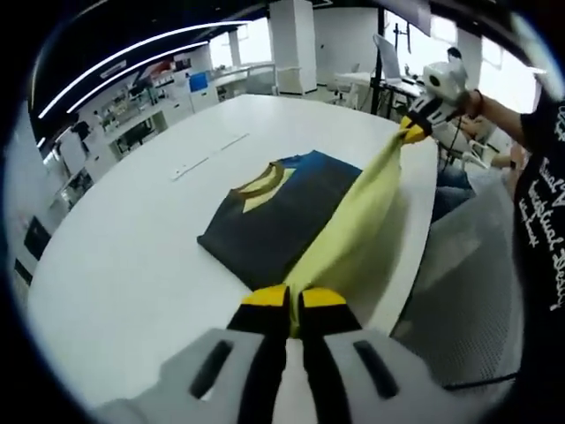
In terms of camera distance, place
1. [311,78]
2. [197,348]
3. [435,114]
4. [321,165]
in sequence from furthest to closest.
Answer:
[311,78], [321,165], [435,114], [197,348]

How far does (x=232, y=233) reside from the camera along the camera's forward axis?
0.967ft

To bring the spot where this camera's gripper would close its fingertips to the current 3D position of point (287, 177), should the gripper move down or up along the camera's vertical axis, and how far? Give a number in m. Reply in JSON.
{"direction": "up", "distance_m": 0.118}

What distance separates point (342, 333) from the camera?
0.064 metres

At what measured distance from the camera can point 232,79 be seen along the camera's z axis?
7.178 feet

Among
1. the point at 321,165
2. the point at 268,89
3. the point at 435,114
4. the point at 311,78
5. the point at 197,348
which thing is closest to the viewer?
the point at 197,348

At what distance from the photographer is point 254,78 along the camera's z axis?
2166mm

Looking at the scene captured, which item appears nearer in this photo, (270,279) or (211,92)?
(270,279)

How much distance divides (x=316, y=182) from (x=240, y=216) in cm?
16.5

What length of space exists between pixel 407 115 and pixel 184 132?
0.839 m

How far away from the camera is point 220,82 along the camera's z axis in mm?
2175

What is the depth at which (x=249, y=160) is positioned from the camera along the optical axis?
466 millimetres

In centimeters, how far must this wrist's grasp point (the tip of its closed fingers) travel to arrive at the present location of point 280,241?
16.1

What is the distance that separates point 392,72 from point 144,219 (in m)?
1.135

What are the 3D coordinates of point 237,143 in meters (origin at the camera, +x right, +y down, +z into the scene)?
(-0.170, -0.205, 0.545)

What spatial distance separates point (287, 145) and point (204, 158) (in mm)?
250

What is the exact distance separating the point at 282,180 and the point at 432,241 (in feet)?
1.062

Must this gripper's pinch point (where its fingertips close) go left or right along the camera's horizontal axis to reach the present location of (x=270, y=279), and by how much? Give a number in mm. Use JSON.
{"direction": "left", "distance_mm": 26}

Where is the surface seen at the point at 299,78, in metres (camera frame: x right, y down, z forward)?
(0.178, -2.727, 3.216)

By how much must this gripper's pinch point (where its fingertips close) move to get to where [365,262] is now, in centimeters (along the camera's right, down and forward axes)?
(11.2, 3.0, 13.1)

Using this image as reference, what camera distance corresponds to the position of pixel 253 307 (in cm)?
8.8

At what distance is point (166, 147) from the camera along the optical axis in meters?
0.617

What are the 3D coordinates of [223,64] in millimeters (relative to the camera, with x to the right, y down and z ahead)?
(-2173, -4660, 4387)

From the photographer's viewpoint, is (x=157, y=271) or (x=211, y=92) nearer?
(x=157, y=271)

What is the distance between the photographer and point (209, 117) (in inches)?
31.82

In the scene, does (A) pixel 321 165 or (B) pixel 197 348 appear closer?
(B) pixel 197 348

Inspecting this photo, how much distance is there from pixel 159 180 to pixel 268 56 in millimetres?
5319
